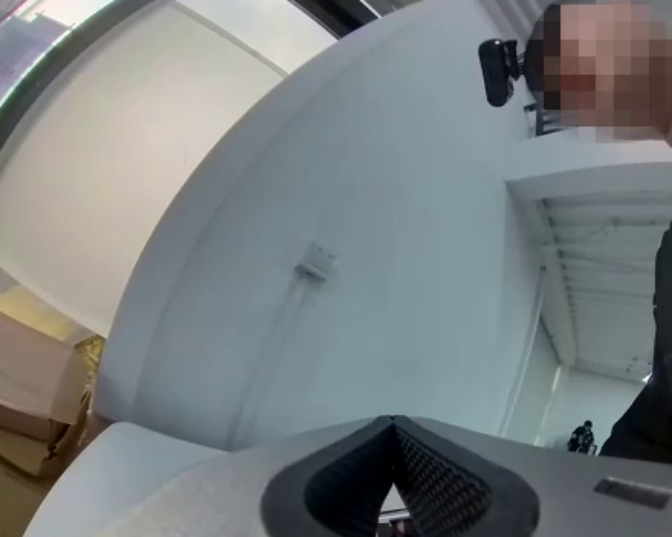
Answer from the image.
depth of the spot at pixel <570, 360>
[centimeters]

Looks like 267.4 cm.

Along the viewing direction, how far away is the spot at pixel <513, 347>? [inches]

Looks like 49.4 in.

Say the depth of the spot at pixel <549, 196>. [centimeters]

The camera is 102.5 cm from the spot at pixel <549, 196>.

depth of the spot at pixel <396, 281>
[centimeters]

I'd say 75.4 cm.

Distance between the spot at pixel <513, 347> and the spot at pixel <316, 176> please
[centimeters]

They're about 164.8 cm apart.

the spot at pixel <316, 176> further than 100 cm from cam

No.

